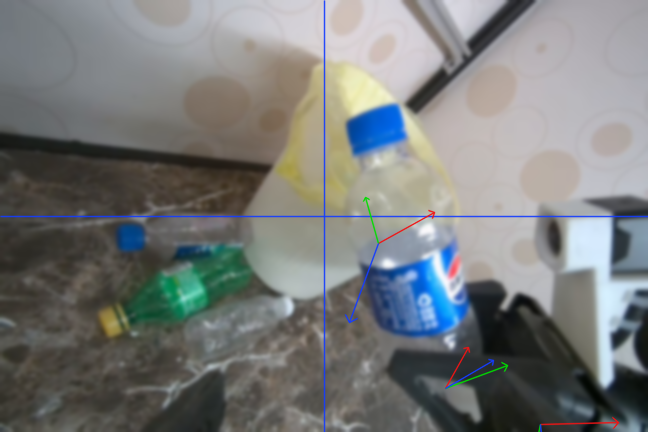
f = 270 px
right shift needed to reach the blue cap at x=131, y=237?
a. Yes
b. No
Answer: b
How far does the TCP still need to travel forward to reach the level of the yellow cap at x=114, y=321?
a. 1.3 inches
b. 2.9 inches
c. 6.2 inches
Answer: c
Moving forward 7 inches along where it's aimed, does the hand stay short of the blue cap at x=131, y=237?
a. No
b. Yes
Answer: b
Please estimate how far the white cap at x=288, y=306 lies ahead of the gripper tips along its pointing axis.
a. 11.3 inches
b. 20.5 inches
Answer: a
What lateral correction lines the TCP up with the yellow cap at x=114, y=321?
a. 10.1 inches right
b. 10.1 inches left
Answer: b
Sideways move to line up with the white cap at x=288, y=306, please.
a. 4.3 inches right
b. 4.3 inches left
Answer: b
